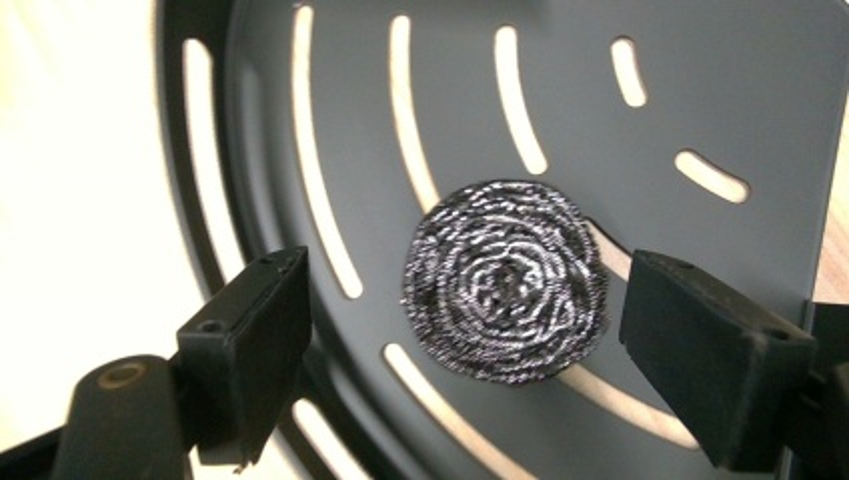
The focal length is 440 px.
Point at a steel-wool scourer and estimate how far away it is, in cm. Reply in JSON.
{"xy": [507, 279], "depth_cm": 11.7}
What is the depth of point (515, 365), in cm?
11.7
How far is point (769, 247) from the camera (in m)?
0.142
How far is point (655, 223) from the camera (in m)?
0.148
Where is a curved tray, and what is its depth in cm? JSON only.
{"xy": [751, 91], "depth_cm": 14.5}
